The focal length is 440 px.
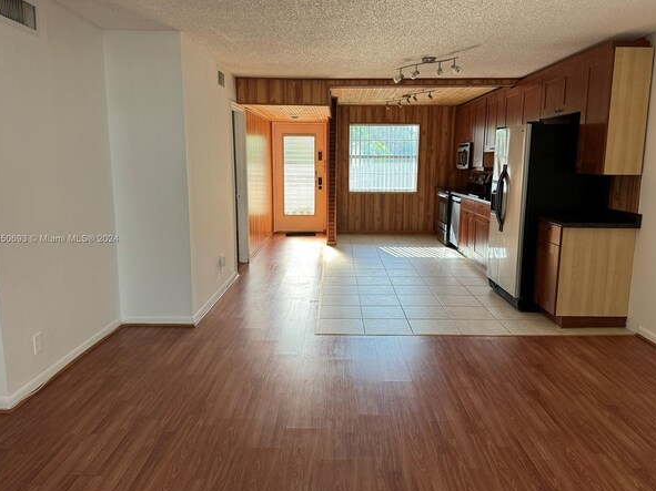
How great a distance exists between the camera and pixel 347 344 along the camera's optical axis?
3473mm

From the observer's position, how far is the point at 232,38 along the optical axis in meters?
3.60

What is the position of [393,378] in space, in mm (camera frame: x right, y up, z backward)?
(433, -877, -2915)

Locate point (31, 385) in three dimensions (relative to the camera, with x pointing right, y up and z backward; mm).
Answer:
(-1787, -843, -2689)

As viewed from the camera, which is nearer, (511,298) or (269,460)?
(269,460)

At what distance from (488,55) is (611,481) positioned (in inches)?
144

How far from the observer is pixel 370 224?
28.3ft

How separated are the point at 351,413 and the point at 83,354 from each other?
205 centimetres

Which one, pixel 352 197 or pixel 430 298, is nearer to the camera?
pixel 430 298

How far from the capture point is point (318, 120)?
778 cm

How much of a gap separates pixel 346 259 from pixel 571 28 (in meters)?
3.94

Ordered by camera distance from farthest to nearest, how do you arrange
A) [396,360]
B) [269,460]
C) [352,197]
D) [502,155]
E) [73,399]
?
[352,197] → [502,155] → [396,360] → [73,399] → [269,460]

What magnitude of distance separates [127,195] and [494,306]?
3.55 meters

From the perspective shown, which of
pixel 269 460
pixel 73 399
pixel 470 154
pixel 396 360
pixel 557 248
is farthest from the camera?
pixel 470 154

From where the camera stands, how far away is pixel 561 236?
3.68m

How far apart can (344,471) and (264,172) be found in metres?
6.25

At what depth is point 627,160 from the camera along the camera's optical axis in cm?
357

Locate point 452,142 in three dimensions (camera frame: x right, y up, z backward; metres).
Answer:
(2.32, 1.93, -8.19)

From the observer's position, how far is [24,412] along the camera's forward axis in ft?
8.19

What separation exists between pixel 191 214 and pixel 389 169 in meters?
5.36

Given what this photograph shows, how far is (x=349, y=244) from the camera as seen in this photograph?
7.55 metres

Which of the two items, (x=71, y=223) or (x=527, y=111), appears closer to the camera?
(x=71, y=223)

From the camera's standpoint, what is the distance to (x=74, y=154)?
3088 mm
